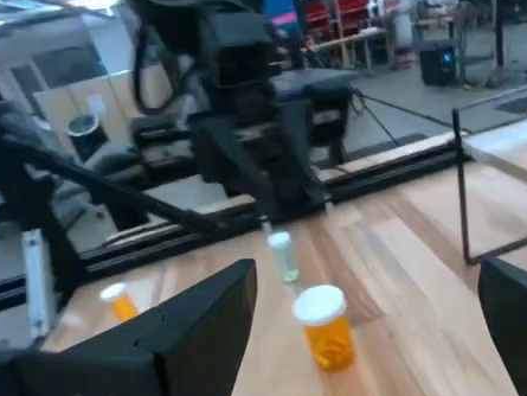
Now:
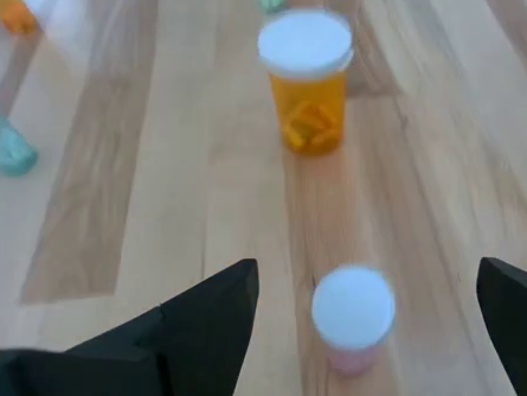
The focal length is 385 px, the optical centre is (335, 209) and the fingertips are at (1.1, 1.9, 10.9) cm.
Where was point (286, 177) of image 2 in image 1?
[322, 389]
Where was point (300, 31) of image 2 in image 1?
[315, 297]
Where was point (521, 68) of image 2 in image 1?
[457, 280]
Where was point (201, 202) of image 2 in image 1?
out of view
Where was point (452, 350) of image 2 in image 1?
out of view
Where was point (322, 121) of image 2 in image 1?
[338, 346]
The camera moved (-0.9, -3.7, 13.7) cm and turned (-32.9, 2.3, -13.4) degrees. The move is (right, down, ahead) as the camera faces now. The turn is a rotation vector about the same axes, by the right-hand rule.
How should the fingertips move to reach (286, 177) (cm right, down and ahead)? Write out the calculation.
In image 1: (322, 389)
Lens distortion: small
Corrected for the turn = (322, 389) rotated by (32.9, -2.3, 13.4) degrees = (295, 149)
Parallax in y = 149 - 177 = -28 px
Pixels from centre = 149 - 209 = -60 px
Depth = (focal length · move down - pixels from centre · move ahead) / parallax = (385 · (-3.7) - (-60) · 13.7) / (-28) = (-1424.5 - (-822)) / (-28) = -602.5 / (-28) = 21.5 cm
Right of the camera = (x - centre x) · depth / focal length = (286 - 335) · 21.5 / 385 = -2.7 cm
Down from the camera = (y - centre y) · depth / focal length = (177 - 209) · 21.5 / 385 = -1.8 cm
Offset = (right, down, depth) - fingertips = (-2.7, -1.8, 21.5) - (1.1, 1.9, 10.9) = (-3.8, -3.7, 10.6) cm
Is that point where the fingertips would close? no
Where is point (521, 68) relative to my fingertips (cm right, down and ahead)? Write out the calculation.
In image 1: (457, 280)
Lens distortion: small
Corrected for the turn = (457, 280) rotated by (32.9, -2.3, 13.4) degrees = (451, 79)
Parallax in x = 451 - 521 = -70 px
Pixels from centre = 451 - 335 = 116 px
Depth = (focal length · move right - pixels from centre · move ahead) / parallax = (385 · (-0.9) - 116 · 13.7) / (-70) = (-346.5 - 1589.2) / (-70) = -1935.7 / (-70) = 27.7 cm
Right of the camera = (x - centre x) · depth / focal length = (521 - 335) · 27.7 / 385 = 13.4 cm
Down from the camera = (y - centre y) · depth / focal length = (68 - 209) · 27.7 / 385 = -10.1 cm
Offset = (right, down, depth) - fingertips = (13.4, -10.1, 27.7) - (1.1, 1.9, 10.9) = (12.3, -12.0, 16.8) cm
Is that point where the fingertips would close? no
